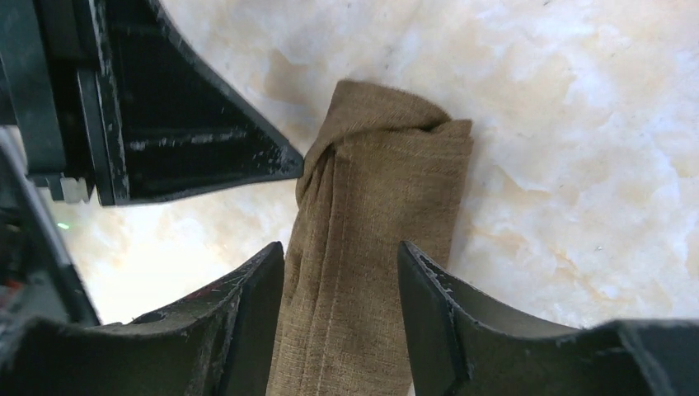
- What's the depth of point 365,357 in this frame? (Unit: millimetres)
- 173 mm.
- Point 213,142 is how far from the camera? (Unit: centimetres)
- 14.8 cm.
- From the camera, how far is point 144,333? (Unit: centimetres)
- 5.1 cm.
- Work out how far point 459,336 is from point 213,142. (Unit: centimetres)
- 12.2 cm.
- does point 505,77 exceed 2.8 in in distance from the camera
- Yes.
